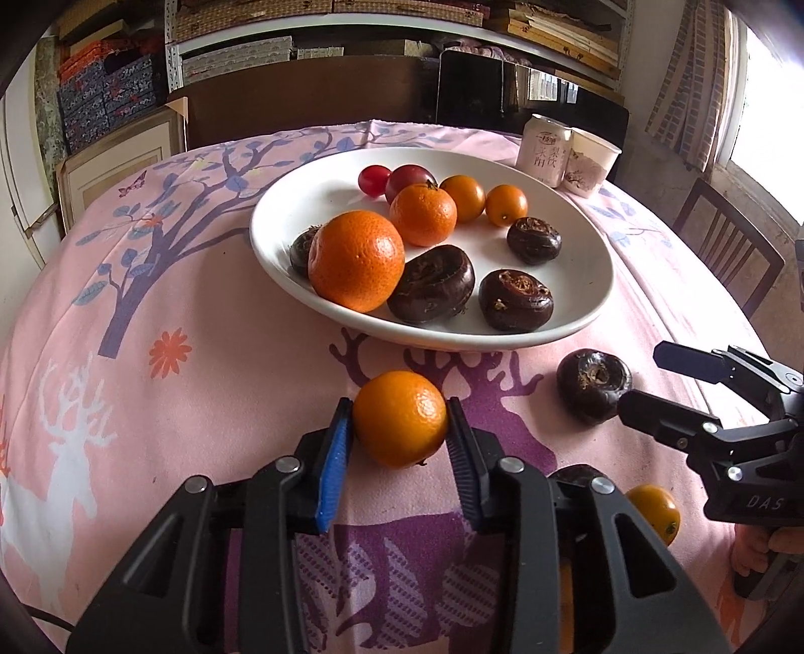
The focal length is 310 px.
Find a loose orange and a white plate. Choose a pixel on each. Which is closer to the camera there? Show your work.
Loose orange: at (400, 417), depth ≈ 10.1 cm
White plate: at (312, 201), depth ≈ 22.8 cm
Compare the depths: 10.1 < 22.8
Answer: loose orange
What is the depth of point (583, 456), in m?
0.12
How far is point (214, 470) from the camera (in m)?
0.11
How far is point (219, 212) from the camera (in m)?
0.24
